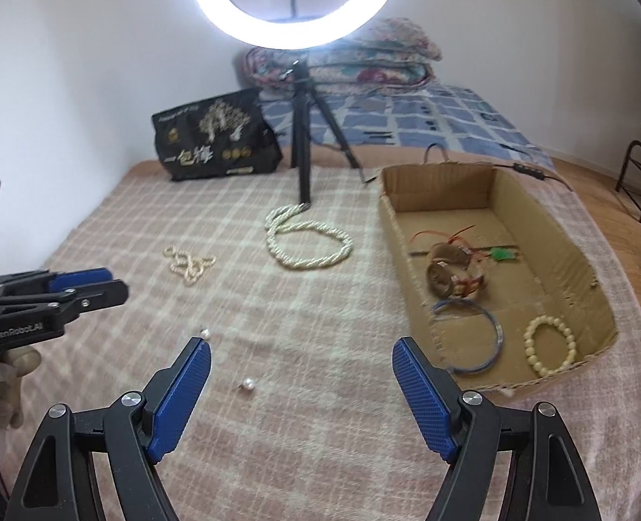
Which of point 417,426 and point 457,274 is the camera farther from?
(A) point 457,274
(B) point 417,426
A
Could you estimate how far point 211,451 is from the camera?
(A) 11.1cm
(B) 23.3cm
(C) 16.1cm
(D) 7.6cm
C
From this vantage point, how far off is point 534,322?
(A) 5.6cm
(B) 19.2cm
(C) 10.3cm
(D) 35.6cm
B
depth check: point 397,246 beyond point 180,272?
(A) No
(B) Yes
A
